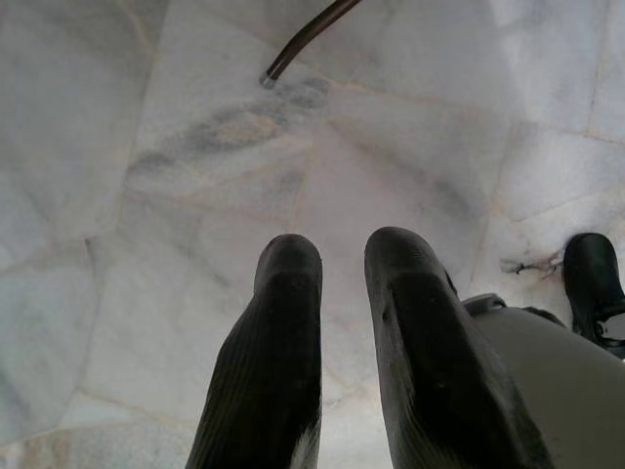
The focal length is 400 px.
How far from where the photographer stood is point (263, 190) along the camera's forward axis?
2.172 feet

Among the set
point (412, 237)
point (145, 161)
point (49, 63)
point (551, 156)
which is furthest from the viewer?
point (49, 63)

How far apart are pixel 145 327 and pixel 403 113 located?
0.566 metres

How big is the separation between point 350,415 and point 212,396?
2.077 ft

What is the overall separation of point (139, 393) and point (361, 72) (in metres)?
0.663

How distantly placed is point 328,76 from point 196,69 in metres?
0.230

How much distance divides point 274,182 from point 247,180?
4.7 cm

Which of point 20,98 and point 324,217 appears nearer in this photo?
point 324,217

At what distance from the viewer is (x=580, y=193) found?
0.607 metres

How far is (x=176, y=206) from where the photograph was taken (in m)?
0.686

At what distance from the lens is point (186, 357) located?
682 mm

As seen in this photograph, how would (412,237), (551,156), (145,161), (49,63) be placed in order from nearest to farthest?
(412,237) < (551,156) < (145,161) < (49,63)

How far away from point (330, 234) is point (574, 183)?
1.262 feet

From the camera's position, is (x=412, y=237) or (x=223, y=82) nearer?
(x=412, y=237)

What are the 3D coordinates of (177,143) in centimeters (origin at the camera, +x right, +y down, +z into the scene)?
(-23.8, -15.5, 68.8)

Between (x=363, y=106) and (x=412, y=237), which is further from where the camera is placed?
(x=363, y=106)

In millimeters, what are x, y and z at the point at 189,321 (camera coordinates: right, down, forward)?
(-214, 153, 682)

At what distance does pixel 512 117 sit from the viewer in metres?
0.613

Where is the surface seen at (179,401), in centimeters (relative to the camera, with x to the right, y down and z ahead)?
(-23.3, 29.0, 68.3)

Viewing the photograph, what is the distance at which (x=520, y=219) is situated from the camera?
0.616 meters

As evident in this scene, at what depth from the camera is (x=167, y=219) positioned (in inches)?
27.11

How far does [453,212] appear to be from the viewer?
0.626 meters

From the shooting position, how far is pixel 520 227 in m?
0.616
